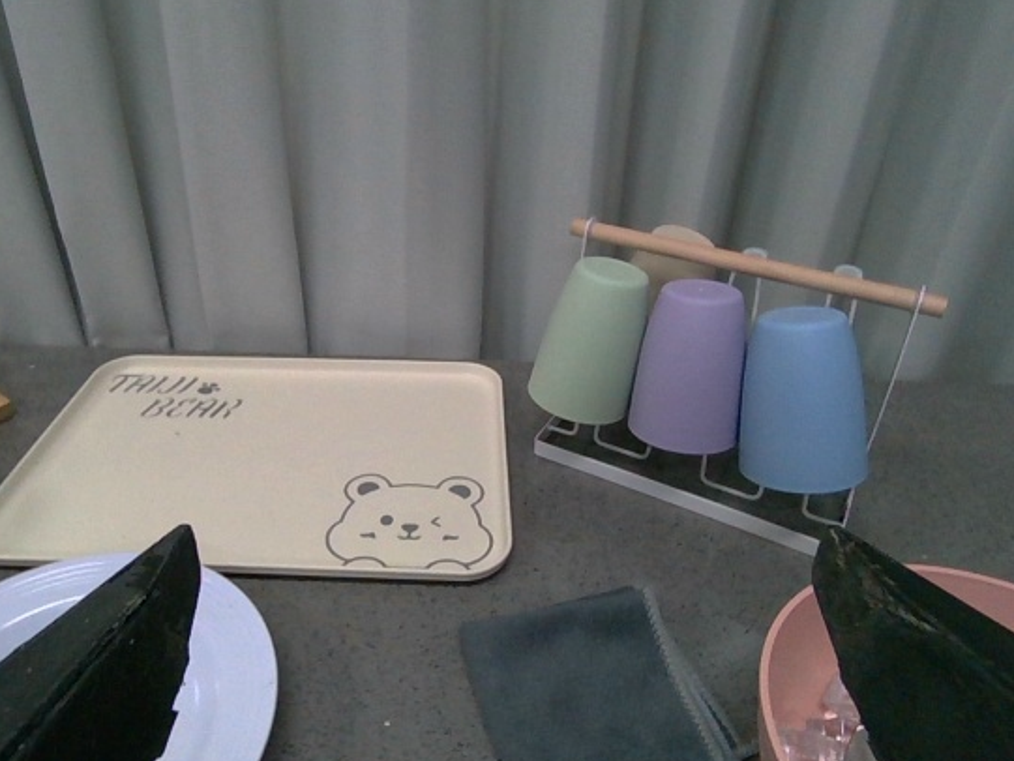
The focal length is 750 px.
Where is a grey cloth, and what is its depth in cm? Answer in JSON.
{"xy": [591, 698], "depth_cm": 39.7}
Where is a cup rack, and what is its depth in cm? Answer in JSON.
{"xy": [683, 493], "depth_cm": 54.6}
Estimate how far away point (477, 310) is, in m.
0.73
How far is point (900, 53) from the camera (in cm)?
59.8
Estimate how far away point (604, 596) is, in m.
0.44
